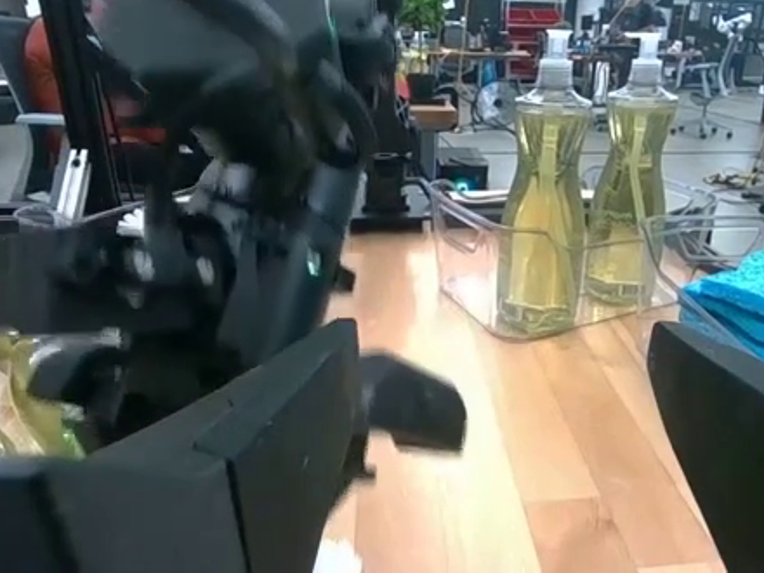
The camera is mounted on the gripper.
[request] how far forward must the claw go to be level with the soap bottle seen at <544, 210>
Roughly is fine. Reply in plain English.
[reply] Measured along the approach axis, the fingertips are short of the soap bottle seen at <544, 210> by 37 cm.
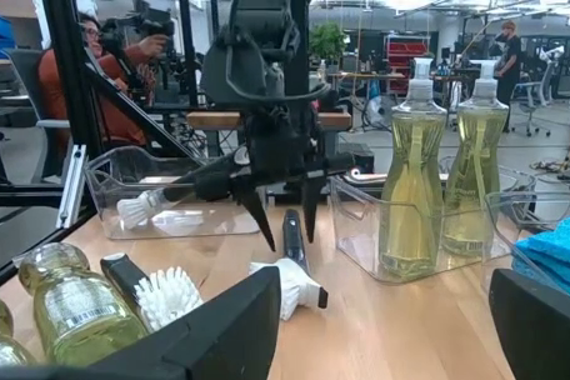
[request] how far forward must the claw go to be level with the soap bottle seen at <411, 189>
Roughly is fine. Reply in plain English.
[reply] Measured along the approach axis, the fingertips are short of the soap bottle seen at <411, 189> by 37 cm.
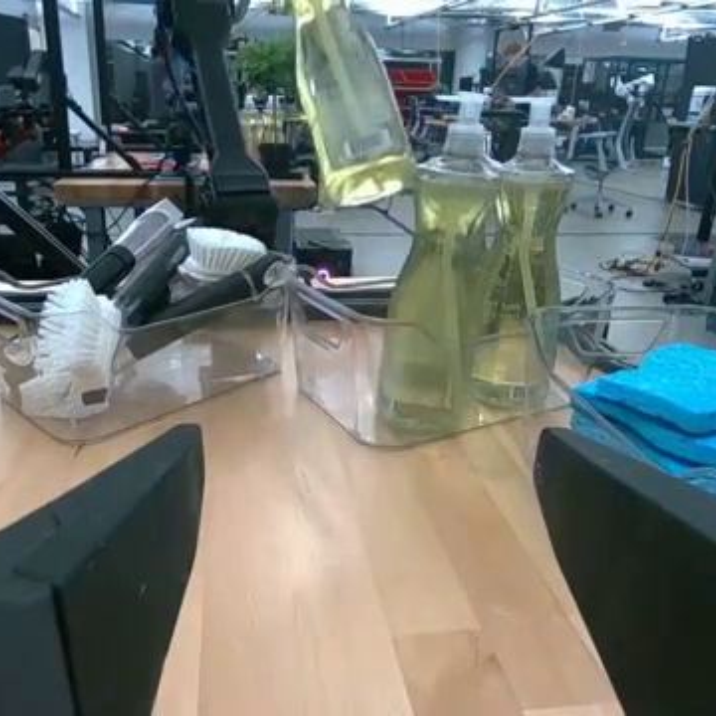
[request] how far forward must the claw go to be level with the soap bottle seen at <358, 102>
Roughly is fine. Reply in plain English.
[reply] Measured along the approach axis, the fingertips are short of the soap bottle seen at <358, 102> by 41 cm.
